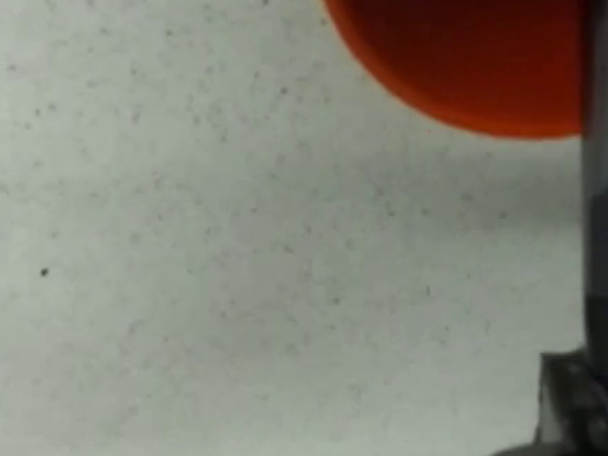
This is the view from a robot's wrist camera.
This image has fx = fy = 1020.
What distance is the surface at 494,321 from the camera at?
Answer: 35.5 cm
What distance is the surface at 346,453 from the camera at?
Answer: 39.6 cm
What distance is the surface at 352,215 from the camera at?
Answer: 31.8 cm
What distance is the surface at 269,28 from the camera at?
Answer: 27.4 cm
What distance is the surface at 122,155 from the camera at?
Answer: 29.7 cm
What distance is the surface at 561,377 from the camera at?
Answer: 15.6 cm
